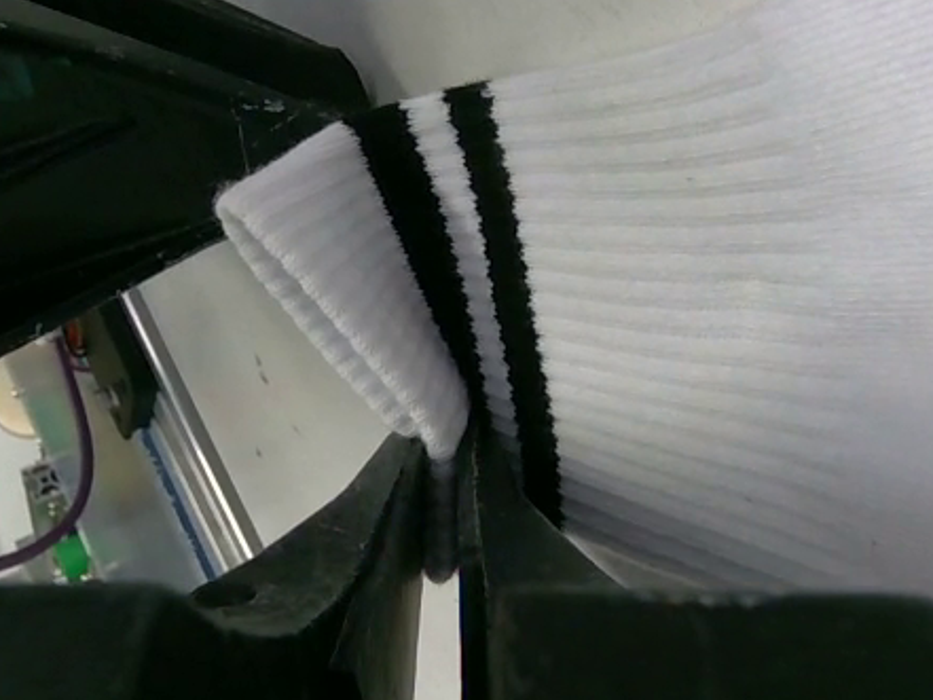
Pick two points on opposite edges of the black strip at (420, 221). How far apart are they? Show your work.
True size ≈ 4.1 cm
Edges: (373, 111), (477, 351)
Size in pixels = √((477 − 373)² + (351 − 111)²) = 262 px
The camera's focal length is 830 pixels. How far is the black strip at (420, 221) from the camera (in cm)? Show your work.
Distance = focal length × true size ÷ size in pixels = 830 × 4.1 ÷ 262 = 13.0 cm
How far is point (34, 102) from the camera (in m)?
0.113
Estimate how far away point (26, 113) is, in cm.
11.4
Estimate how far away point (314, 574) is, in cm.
7.9
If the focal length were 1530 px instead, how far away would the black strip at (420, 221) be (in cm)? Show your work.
Distance = focal length × true size ÷ size in pixels = 1530 × 4.1 ÷ 262 = 23.9 cm
